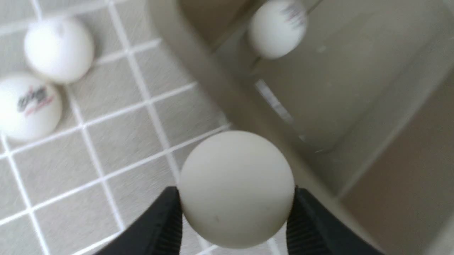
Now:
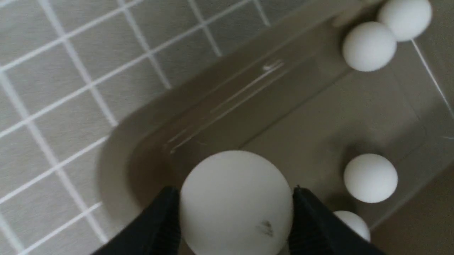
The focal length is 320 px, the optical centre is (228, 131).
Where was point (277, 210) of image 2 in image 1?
moved
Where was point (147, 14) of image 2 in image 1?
out of view
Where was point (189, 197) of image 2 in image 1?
moved
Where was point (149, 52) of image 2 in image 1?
out of view
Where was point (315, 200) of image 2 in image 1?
on the gripper
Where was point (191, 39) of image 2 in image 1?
out of view
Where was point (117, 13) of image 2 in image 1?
out of view
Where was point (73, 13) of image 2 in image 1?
out of view
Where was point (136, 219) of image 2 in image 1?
on the gripper
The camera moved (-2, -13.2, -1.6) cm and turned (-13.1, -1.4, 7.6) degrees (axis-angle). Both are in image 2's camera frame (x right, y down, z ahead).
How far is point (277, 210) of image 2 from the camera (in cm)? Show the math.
Same point in image 1: it moved, so can't triangulate
Estimated depth ~ 10.1 cm
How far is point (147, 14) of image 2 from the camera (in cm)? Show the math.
Same point in image 1: out of view, so can't triangulate
Estimated depth ~ 24.0 cm
